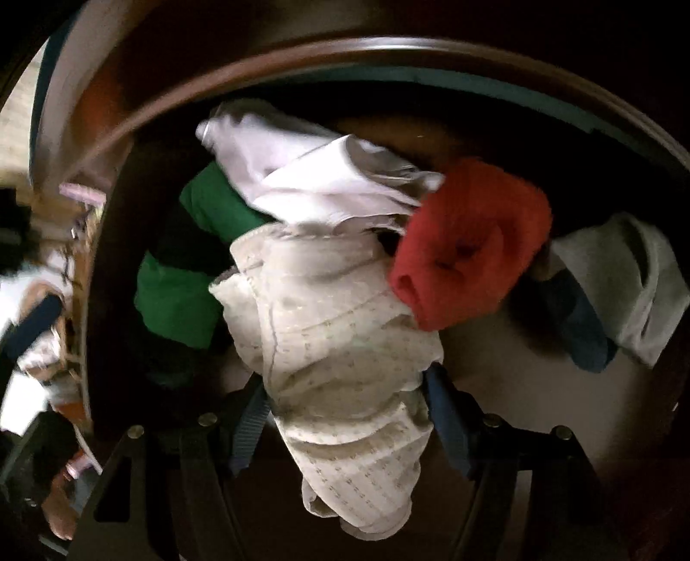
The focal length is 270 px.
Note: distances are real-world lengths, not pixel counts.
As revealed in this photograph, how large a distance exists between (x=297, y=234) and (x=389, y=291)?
36mm

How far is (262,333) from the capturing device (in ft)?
0.305

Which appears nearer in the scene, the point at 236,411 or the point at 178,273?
the point at 236,411

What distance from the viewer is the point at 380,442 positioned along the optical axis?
91mm

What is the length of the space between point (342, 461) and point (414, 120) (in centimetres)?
15.5

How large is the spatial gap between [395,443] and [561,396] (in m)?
0.106

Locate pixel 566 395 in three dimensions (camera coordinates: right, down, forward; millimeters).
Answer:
(127, 57, 107)

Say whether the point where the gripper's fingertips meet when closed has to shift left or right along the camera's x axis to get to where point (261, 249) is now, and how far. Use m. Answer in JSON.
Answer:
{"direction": "left", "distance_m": 0.032}

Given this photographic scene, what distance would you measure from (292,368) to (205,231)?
0.076 meters

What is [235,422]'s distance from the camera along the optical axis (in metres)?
0.075

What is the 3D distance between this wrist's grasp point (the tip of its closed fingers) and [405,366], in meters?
0.042

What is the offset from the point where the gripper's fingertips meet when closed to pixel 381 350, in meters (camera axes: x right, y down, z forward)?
(0.011, -0.018, -0.038)

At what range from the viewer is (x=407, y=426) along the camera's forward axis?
0.306 feet

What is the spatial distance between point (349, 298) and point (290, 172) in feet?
0.158

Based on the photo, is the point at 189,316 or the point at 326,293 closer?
the point at 326,293

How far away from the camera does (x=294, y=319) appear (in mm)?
86

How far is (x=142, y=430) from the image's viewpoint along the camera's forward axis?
61 mm

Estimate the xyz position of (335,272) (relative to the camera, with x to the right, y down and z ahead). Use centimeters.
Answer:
(-0.4, -0.8, 8.7)

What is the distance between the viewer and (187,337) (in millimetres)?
107

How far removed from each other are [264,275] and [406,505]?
0.123 m

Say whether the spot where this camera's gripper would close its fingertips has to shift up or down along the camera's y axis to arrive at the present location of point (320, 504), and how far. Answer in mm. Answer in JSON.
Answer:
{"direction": "down", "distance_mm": 64}

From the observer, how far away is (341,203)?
0.276 feet

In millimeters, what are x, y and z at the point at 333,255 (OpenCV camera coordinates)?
(-5, -14, 86)

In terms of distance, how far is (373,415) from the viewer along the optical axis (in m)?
0.091
